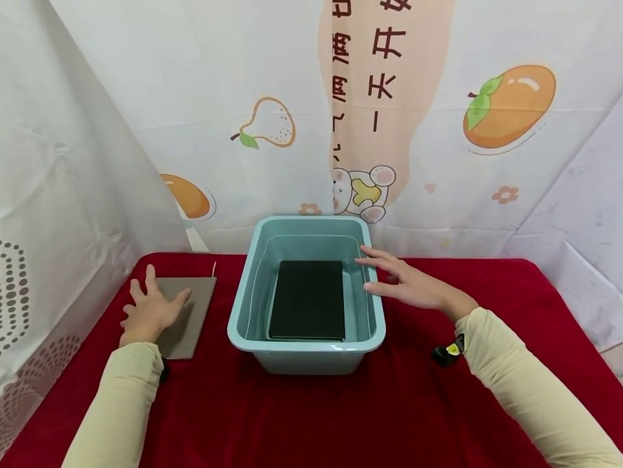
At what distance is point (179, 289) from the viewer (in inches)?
26.61

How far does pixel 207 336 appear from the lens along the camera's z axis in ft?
1.970

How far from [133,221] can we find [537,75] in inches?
32.95

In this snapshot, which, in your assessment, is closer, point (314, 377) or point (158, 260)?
point (314, 377)

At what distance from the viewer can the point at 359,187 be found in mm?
620

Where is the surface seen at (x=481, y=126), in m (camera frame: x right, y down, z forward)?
(0.293, -0.206, 0.514)

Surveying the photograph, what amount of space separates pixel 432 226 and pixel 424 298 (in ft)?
0.968

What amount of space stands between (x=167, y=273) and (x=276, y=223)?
30.1 cm

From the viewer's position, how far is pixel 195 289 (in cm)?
68.0

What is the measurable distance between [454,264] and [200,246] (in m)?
0.647

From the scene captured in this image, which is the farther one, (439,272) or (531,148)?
(439,272)

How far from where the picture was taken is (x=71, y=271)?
510 millimetres

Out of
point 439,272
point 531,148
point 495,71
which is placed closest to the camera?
point 495,71

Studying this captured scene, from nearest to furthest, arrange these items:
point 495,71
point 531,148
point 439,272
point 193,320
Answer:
point 495,71 < point 531,148 < point 193,320 < point 439,272

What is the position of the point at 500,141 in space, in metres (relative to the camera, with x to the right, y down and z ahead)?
(0.335, -0.183, 0.530)

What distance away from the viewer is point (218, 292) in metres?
0.680

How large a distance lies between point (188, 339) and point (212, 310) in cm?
7.9

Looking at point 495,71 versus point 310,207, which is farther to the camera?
point 310,207

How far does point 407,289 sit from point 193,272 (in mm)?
505

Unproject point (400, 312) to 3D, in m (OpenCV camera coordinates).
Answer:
(0.186, 0.183, 0.624)

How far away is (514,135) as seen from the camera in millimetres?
520

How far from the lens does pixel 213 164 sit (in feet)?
1.938

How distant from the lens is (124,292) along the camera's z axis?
68.4 centimetres
